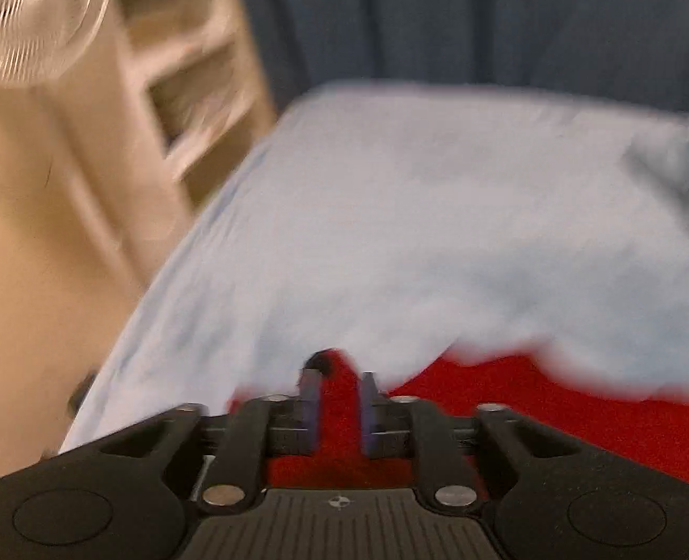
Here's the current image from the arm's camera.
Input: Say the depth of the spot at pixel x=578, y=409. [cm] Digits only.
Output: 30.4
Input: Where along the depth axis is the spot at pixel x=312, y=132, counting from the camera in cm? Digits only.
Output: 82.3
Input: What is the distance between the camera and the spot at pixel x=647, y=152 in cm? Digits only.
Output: 57.5
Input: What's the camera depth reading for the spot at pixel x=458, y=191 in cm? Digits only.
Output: 60.7
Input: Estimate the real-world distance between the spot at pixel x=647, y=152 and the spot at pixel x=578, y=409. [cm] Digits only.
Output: 59.5
